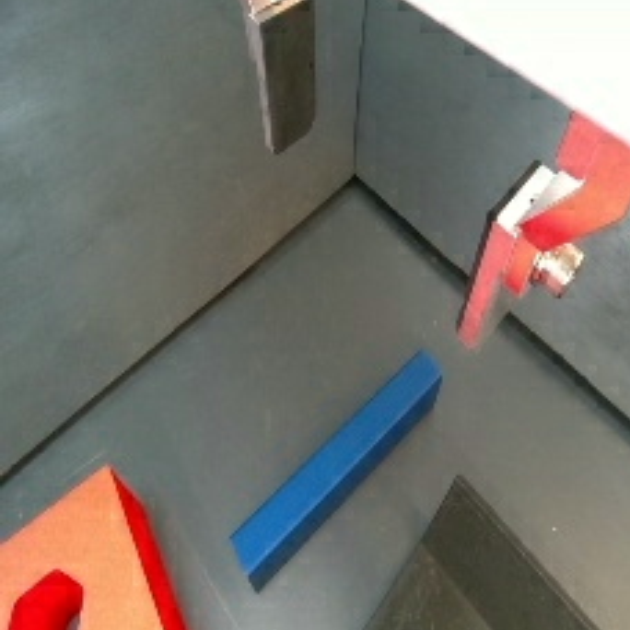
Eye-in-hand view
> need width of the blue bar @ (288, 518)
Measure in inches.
1.2
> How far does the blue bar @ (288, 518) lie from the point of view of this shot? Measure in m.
0.242
